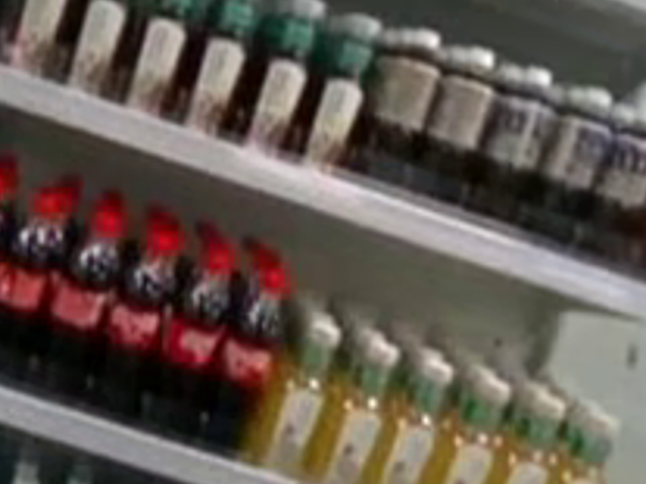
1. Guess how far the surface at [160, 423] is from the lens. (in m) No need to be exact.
1.2 m
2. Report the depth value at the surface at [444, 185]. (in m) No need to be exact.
1.3 m
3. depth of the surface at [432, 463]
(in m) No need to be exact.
1.3 m
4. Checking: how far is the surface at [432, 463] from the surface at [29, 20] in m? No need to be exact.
0.7 m
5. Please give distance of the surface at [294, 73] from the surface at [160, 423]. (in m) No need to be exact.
0.4 m
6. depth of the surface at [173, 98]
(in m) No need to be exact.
1.3 m
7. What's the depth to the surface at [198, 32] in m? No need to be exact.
1.3 m
